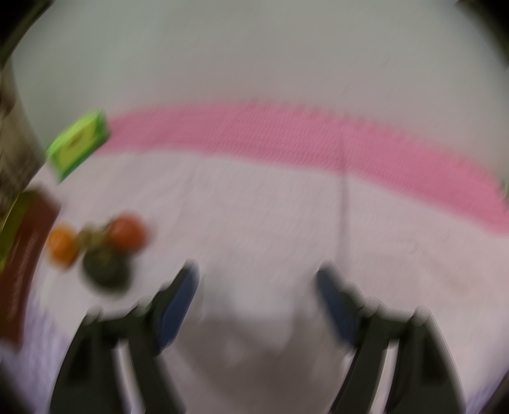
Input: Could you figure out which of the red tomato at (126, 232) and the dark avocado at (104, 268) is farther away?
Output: red tomato
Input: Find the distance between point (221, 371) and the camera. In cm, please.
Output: 9.1
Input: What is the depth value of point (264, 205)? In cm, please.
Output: 16.9
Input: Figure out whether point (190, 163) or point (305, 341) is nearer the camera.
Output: point (305, 341)
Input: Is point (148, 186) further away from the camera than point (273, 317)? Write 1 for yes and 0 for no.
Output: 1
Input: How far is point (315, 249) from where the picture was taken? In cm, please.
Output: 14.2
